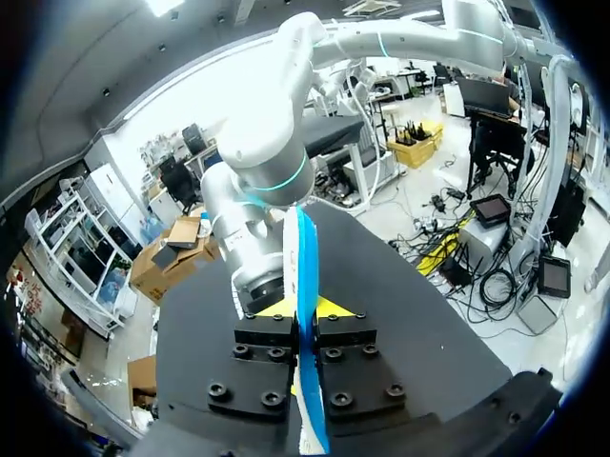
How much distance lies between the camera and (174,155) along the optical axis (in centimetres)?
365.6

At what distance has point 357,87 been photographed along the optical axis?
133.4 centimetres

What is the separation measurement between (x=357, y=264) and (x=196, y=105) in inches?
182.28

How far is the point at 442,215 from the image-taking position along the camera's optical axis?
1.306 m

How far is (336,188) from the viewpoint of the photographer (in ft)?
6.174

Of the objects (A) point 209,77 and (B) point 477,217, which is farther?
(A) point 209,77

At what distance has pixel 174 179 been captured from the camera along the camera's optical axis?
2804 millimetres

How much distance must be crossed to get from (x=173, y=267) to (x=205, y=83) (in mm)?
4040

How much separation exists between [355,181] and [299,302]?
1676 millimetres

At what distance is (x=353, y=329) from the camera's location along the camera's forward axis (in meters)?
0.075

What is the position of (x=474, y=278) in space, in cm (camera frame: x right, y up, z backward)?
(89.1, -29.5, -76.8)

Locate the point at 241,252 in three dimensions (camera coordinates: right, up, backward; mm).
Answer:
(-93, -42, -276)

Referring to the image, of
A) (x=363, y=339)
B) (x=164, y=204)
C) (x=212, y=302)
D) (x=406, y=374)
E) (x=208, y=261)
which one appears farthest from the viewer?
(x=164, y=204)

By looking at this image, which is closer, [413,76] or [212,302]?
[212,302]

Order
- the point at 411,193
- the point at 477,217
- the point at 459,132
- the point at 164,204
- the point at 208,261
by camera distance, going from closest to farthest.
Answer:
the point at 477,217 < the point at 208,261 < the point at 411,193 < the point at 459,132 < the point at 164,204

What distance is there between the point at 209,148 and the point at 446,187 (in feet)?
13.381

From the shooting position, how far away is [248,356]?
64 mm

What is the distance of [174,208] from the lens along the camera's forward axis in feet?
10.369

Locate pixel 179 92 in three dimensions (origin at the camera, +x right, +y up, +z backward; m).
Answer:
(-2.734, 2.809, -2.997)

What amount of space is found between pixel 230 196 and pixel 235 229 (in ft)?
0.206

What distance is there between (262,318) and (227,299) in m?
0.429

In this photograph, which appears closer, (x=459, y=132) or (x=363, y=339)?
(x=363, y=339)

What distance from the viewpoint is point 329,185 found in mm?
1977
